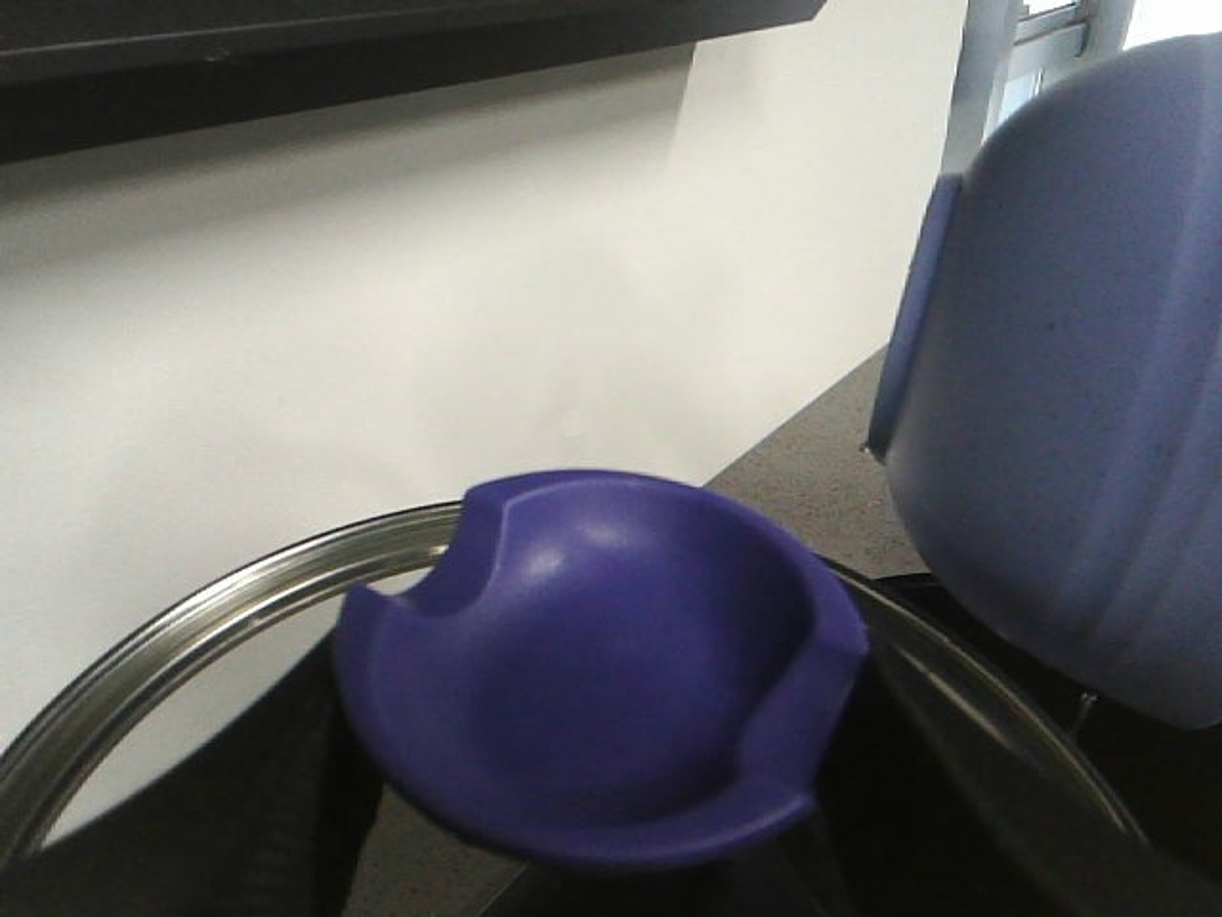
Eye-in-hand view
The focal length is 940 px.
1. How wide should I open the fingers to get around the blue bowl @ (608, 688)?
about 55 mm
